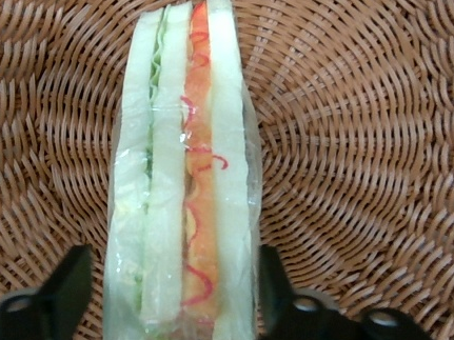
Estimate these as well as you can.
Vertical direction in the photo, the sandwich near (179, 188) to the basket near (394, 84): up.
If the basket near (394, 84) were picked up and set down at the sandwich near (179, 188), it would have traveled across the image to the left.
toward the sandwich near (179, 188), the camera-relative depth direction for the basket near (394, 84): closer
